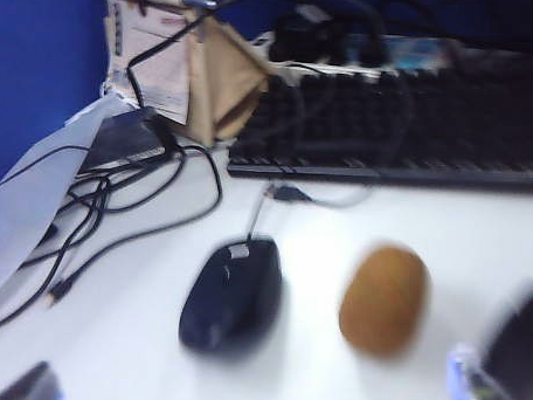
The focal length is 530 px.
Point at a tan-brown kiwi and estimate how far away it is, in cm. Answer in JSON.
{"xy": [385, 297], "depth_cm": 30.9}
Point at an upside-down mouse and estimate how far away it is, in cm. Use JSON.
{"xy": [230, 292], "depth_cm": 35.3}
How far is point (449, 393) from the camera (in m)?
0.31
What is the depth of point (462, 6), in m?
0.57
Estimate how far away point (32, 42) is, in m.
0.57
